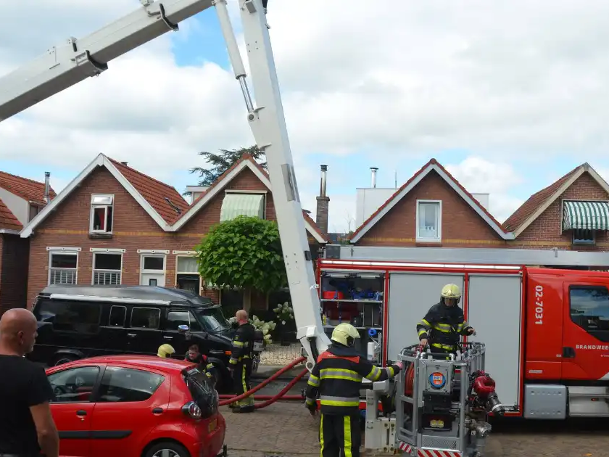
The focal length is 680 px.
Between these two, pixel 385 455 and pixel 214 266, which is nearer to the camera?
pixel 385 455

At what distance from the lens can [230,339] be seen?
14.0 m

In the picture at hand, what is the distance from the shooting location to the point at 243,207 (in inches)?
923

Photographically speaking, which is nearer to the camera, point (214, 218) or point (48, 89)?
point (48, 89)

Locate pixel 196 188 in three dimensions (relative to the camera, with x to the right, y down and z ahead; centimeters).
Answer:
(-466, -172, 3011)

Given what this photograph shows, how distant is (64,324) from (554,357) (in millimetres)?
9751

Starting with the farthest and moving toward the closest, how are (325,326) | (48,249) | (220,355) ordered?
(48,249)
(220,355)
(325,326)

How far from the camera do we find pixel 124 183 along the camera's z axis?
24.4m

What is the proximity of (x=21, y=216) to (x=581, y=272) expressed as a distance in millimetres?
22087

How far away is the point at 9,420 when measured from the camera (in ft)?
13.2

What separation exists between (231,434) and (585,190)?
58.5ft

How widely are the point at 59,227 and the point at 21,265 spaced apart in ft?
8.38

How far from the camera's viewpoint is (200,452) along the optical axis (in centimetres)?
724

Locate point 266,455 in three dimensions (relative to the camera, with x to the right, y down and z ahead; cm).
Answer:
(-49, 296, 899)

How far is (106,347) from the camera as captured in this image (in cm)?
1425

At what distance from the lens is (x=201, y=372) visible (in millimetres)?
8118

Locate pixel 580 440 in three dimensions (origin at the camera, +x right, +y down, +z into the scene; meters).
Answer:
(4.10, 3.16, 9.91)

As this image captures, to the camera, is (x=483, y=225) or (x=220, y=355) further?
(x=483, y=225)

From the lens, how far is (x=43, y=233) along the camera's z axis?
24.8 metres

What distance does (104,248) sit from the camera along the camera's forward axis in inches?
962

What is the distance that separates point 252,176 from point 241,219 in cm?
349

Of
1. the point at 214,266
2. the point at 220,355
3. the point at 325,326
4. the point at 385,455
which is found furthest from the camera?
the point at 214,266

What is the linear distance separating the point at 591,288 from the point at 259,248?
1169 cm
